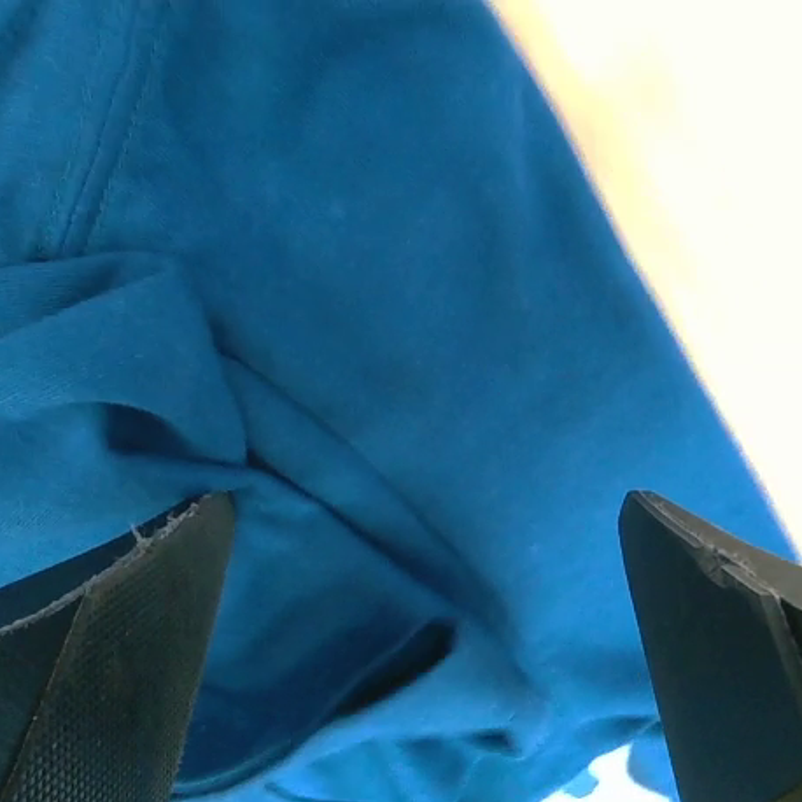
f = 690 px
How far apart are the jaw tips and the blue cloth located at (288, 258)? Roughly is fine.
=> Roughly 6 centimetres
